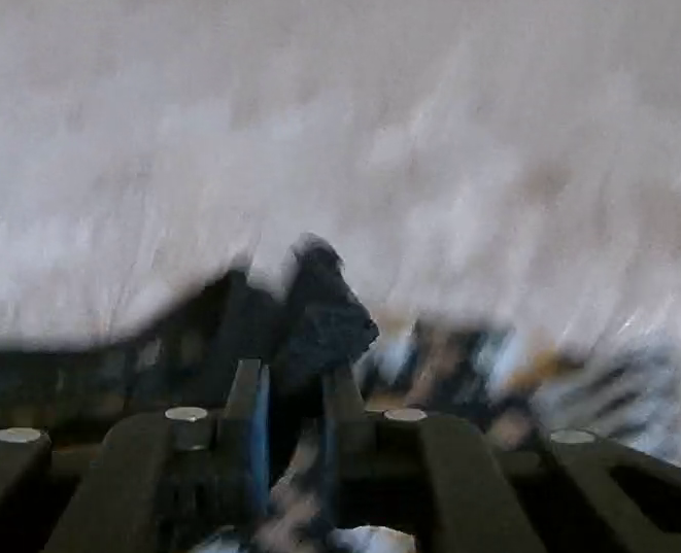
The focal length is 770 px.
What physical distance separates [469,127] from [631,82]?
91 millimetres

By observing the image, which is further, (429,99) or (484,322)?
(429,99)

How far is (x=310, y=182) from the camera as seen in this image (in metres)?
0.358

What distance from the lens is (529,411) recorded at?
229mm

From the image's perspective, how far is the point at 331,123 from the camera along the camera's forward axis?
391mm

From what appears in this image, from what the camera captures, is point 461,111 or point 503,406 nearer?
point 503,406

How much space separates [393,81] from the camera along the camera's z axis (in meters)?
0.410

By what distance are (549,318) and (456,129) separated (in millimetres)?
132

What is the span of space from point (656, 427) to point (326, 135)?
0.231 m

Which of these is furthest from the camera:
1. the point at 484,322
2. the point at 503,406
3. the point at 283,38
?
the point at 283,38

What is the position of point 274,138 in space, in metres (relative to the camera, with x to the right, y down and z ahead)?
(-0.034, -0.071, 0.392)

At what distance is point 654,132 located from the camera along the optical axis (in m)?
0.330

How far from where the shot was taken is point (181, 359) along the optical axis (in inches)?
11.16

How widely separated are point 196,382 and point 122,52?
0.325 meters

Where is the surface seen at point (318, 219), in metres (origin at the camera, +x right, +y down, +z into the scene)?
(-0.009, -0.025, 0.337)

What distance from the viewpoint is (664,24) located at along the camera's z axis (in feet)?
1.325

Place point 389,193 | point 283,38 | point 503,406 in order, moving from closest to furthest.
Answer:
point 503,406, point 389,193, point 283,38

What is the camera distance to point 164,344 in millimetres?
293

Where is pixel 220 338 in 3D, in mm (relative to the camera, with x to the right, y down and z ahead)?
(-43, 23, 276)

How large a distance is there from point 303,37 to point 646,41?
0.211 metres

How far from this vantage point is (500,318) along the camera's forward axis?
0.275m

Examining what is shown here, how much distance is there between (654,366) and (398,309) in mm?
99

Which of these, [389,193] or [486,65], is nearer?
[389,193]
